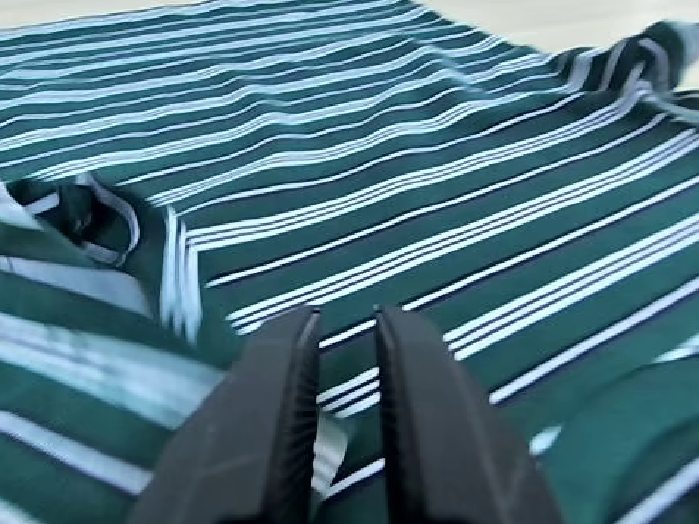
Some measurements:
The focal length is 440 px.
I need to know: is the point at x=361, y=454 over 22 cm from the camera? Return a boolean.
False

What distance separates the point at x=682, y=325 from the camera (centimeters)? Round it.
14 cm

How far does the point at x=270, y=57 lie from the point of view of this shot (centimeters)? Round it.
26 cm

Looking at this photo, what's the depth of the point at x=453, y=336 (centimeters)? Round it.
13 cm

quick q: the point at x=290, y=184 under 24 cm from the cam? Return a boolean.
True

